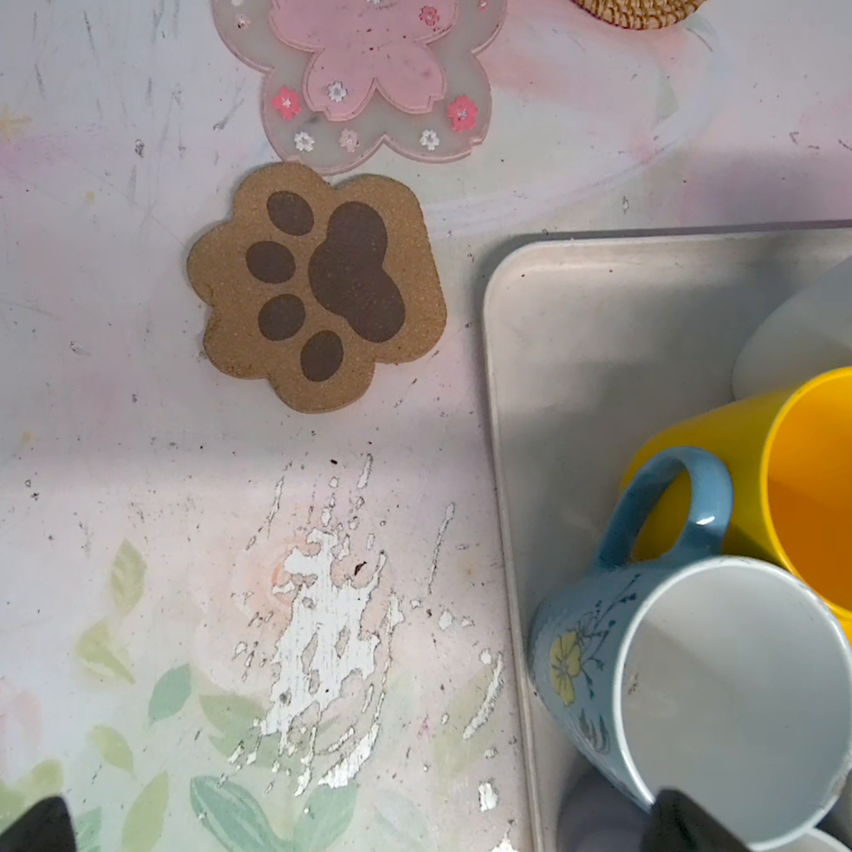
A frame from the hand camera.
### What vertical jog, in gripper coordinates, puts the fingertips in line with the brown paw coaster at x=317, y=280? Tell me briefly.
The gripper should go 1.5 in up.

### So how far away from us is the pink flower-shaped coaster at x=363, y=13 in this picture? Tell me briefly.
Roughly 12.1 in from the viewpoint.

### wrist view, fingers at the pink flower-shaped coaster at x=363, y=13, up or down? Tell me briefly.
Looks like up.

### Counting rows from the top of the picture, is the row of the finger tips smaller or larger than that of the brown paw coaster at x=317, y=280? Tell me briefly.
The row number is larger for the finger tips.

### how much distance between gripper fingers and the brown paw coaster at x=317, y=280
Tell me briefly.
Close to 9.6 in.

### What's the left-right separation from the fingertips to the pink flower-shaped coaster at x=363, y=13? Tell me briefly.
It comes to 0.3 in right.

